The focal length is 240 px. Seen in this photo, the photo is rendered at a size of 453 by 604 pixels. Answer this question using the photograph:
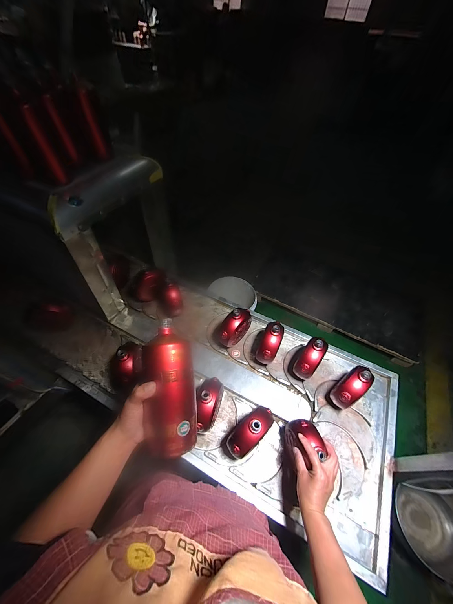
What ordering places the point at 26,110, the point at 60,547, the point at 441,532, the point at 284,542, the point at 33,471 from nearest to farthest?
the point at 60,547 < the point at 26,110 < the point at 284,542 < the point at 441,532 < the point at 33,471

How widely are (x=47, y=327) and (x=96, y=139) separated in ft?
2.02

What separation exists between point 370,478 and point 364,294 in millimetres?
1271

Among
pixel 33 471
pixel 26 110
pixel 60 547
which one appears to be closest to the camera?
pixel 60 547

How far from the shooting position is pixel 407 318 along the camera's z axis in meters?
1.57

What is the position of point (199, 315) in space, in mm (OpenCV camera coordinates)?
(-106, 54, 919)

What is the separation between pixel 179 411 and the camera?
361mm

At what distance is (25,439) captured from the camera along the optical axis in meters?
1.10

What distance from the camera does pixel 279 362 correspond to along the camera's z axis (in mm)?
816

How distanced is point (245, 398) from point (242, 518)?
326 millimetres

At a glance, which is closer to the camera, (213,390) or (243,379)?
(213,390)

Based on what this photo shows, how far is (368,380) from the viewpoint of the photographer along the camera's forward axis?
0.65 metres

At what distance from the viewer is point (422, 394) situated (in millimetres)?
1417

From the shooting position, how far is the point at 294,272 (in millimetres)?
1803

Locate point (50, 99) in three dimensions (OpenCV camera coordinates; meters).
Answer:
(-0.426, -0.492, 0.571)

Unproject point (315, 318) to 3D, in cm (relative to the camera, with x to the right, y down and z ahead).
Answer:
(62.9, 11.8, 166.5)

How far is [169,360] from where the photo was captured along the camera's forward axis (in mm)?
373

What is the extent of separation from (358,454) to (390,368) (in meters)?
1.09

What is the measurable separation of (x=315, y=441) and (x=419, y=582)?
107.4 cm

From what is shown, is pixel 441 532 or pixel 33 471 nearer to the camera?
pixel 441 532

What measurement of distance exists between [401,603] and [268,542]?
1226mm

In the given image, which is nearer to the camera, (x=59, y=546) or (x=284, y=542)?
(x=59, y=546)

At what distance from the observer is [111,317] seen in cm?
86.9
